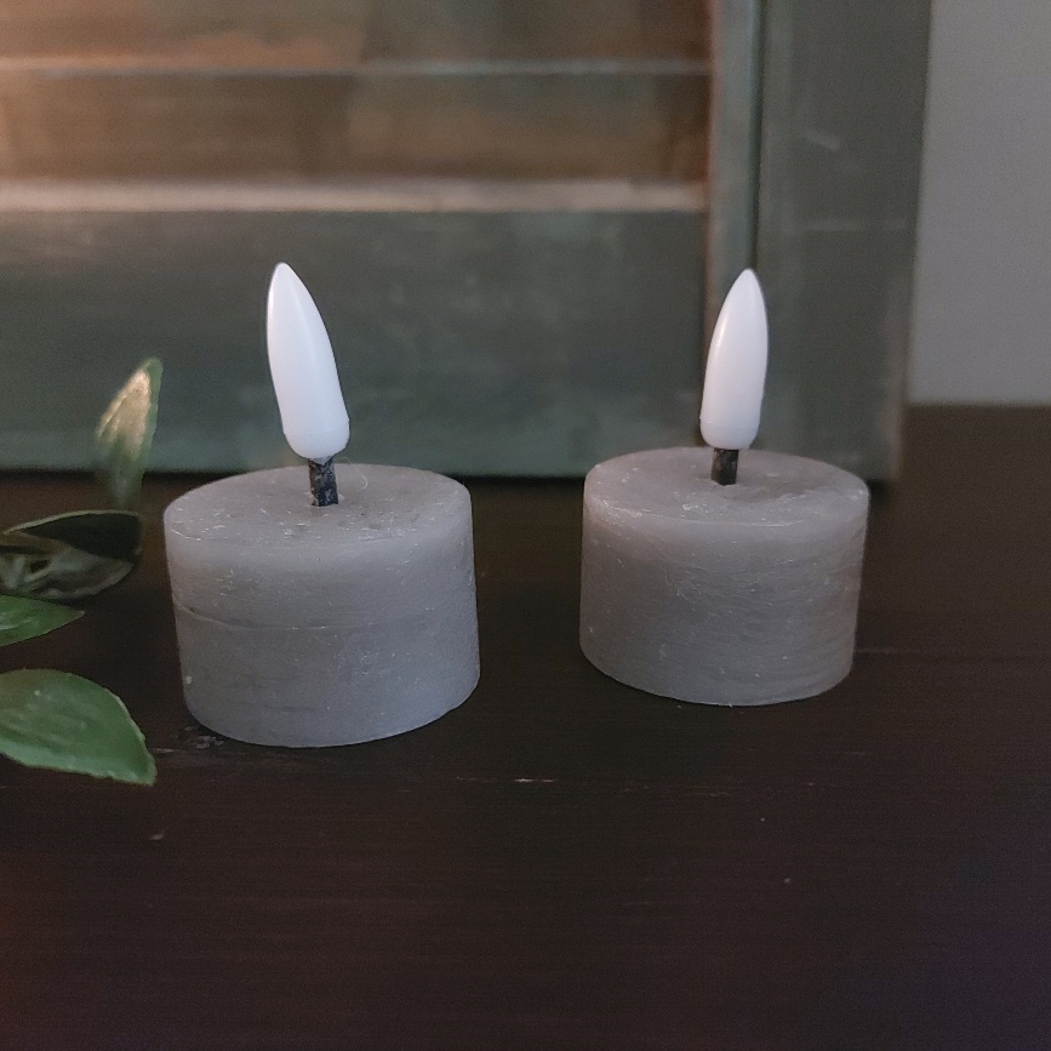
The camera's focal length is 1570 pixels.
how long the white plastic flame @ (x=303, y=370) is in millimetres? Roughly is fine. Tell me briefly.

Somewhere around 26 millimeters.

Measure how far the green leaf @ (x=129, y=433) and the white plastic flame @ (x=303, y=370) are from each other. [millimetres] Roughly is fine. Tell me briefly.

I get 40 millimeters.

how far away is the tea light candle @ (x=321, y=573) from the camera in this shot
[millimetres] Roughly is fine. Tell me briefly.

Around 197 millimeters.

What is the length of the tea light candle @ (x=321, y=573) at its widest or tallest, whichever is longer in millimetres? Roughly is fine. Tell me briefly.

I'd put the tea light candle @ (x=321, y=573) at 61 millimeters.

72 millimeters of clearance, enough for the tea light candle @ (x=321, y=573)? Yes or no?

Yes

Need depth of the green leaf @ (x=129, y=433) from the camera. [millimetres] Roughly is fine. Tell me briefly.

227 millimeters.

